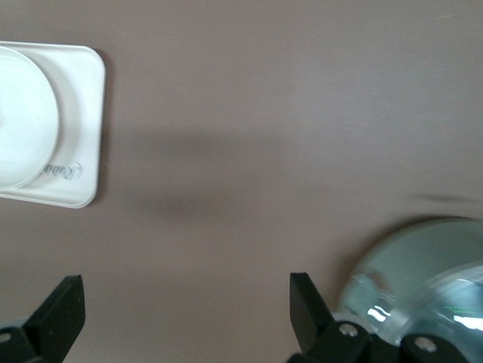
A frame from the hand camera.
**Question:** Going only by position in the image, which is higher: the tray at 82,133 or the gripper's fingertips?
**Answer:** the tray at 82,133

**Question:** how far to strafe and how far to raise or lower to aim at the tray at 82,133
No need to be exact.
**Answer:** 16 centimeters left and 5 centimeters up

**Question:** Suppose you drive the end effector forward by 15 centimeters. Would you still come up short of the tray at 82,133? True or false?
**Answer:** true

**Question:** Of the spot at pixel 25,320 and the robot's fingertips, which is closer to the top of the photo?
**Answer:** the robot's fingertips

